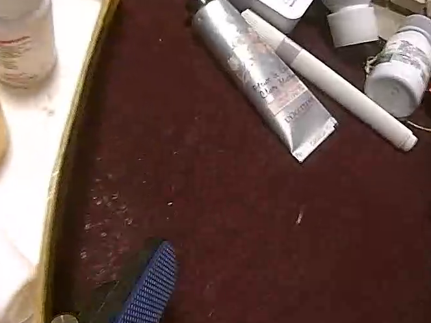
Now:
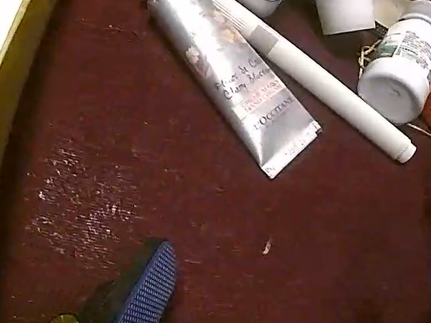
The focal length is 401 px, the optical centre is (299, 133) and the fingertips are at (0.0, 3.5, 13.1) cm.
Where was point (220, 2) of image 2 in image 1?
[252, 21]
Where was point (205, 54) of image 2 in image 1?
[244, 62]
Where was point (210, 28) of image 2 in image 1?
[246, 41]
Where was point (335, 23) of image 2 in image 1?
[344, 37]
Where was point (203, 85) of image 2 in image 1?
[242, 88]
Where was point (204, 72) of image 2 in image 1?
[243, 77]
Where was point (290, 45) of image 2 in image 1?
[310, 55]
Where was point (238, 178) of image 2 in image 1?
[274, 161]
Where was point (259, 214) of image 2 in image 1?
[293, 190]
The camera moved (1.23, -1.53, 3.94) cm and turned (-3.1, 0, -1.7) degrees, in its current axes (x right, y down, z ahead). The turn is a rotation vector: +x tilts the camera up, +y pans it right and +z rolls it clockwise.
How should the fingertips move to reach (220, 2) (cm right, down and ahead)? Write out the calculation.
In image 1: (252, 21)
Lens distortion: small
With the camera's turn undone = (252, 21) rotated by (3.1, 0, 1.7) degrees = (255, -4)
Disparity in x = 255 - 220 = 35 px
Pixels from centre = 255 - 299 = -44 px
Depth = (focal length * move right - pixels from centre * move ahead) / disparity = (401 * 1.23 - (-44) * 3.94) / 35 = (493.23 - (-173.36)) / 35 = 666.59 / 35 = 19.0 cm
Right of the camera ~ -3.9 cm
Down from the camera ~ -6.5 cm
Offset = (right, down, depth) - fingertips = (-3.9, -6.5, 19.0) - (0.0, 3.5, 13.1) = (-3.9, -10.0, 5.9) cm
Between the fingers? no
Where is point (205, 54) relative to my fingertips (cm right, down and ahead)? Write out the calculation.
In image 1: (244, 62)
Lens distortion: small
With the camera's turn undone = (244, 62) rotated by (3.1, 0, 1.7) degrees = (246, 38)
Disparity in x = 246 - 205 = 41 px
Pixels from centre = 246 - 299 = -53 px
Depth = (focal length * move right - pixels from centre * move ahead) / disparity = (401 * 1.23 - (-53) * 3.94) / 41 = (493.23 - (-208.82)) / 41 = 702.05 / 41 = 17.1 cm
Right of the camera ~ -4.1 cm
Down from the camera ~ -3.5 cm
Offset = (right, down, depth) - fingertips = (-4.1, -3.5, 17.1) - (0.0, 3.5, 13.1) = (-4.1, -7.0, 4.0) cm
Between the fingers? no
